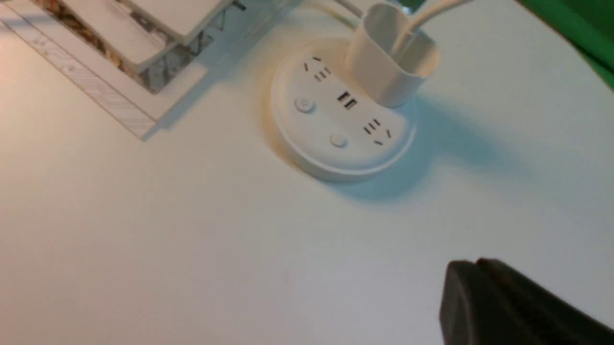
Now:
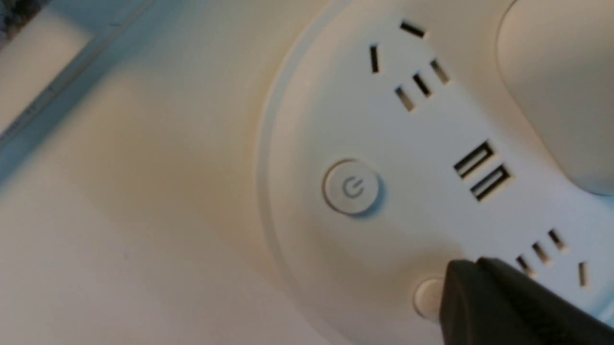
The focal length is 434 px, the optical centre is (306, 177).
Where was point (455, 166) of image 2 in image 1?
[338, 99]
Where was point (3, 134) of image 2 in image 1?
[174, 103]
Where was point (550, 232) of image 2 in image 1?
[374, 119]
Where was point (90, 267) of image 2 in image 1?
[206, 150]
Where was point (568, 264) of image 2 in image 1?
[383, 130]
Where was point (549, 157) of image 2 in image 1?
[369, 95]
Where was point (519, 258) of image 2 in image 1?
[364, 127]
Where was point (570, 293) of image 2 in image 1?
[385, 140]
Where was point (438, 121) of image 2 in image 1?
[330, 85]
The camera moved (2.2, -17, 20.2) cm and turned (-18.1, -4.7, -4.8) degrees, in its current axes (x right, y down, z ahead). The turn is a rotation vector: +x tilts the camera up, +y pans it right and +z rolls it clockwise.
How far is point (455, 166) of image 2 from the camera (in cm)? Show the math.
Match in image 1: (338, 99)
Lens distortion: small
Without the rotation = (338, 99) rotated by (18.1, 4.7, 4.8) degrees = (394, -53)
Disparity in y = -53 - 166 = -219 px
Pixels from centre = -53 - 177 = -230 px
Depth = (focal length * move down - pixels from centre * move ahead) / disparity = (434 * (-17) - (-230) * 20.2) / (-219) = (-7378 - (-4646)) / (-219) = -2732 / (-219) = 12.5 cm
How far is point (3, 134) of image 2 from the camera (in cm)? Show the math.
Match in image 1: (174, 103)
Lens distortion: small
Without the rotation = (174, 103) rotated by (18.1, 4.7, 4.8) degrees = (213, -59)
Disparity in x = 213 - 3 = 210 px
Pixels from centre = 213 - 306 = -93 px
Depth = (focal length * move right - pixels from centre * move ahead) / disparity = (434 * 2.2 - (-93) * 20.2) / 210 = (954.8 - (-1878.6)) / 210 = 2833.4 / 210 = 13.5 cm
